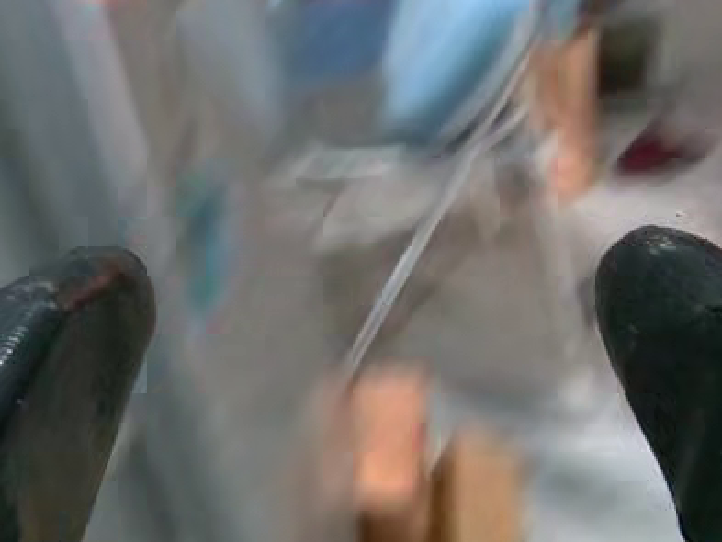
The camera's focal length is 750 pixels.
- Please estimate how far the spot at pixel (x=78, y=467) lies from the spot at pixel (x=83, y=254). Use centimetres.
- 2.6 cm
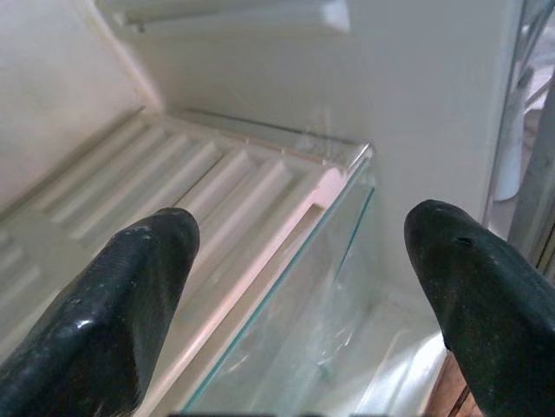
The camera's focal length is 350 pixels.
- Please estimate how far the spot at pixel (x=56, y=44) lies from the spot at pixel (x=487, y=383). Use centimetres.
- 40.3 cm
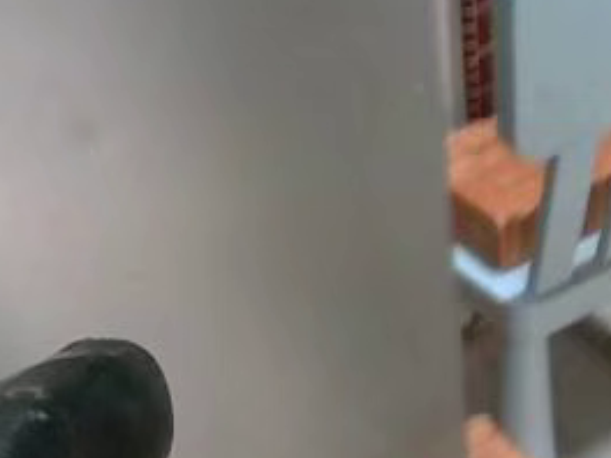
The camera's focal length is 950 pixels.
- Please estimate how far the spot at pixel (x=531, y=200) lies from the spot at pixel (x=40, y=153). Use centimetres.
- 55.8 cm
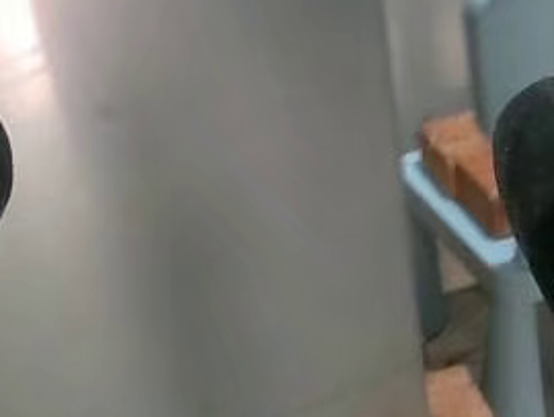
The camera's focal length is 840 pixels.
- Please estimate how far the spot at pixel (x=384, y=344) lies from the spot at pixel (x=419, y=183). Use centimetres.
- 33.3 cm
